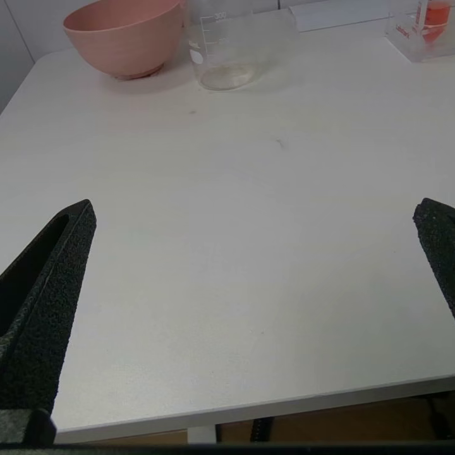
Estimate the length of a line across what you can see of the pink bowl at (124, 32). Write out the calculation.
True span ≈ 12.8 cm
Edge pixels: (69, 39), (179, 39)
Span in pixels = 179 - 69 = 110 px
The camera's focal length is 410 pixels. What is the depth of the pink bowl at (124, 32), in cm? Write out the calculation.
Distance = focal length · true span / span in pixels = 410 · 12.8 / 110 = 47.7 cm
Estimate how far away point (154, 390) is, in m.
0.23
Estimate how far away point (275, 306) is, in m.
0.25
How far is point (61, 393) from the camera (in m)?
0.23
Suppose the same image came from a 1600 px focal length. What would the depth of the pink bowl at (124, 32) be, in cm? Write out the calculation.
Distance = focal length · true span / span in pixels = 1600 · 12.8 / 110 = 186.2 cm
